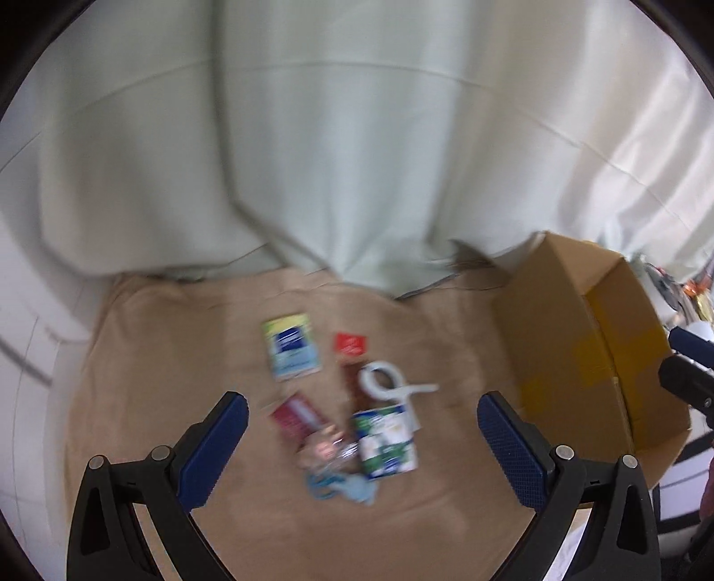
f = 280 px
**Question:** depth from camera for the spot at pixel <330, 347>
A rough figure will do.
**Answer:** 13 inches

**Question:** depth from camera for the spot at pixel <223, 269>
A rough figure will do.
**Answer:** 14 inches

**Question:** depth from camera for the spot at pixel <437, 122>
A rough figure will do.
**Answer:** 9 inches

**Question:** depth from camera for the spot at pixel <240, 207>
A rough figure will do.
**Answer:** 10 inches

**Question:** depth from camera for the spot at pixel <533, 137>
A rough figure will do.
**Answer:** 7 inches

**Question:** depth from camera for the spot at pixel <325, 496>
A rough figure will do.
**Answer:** 9 inches

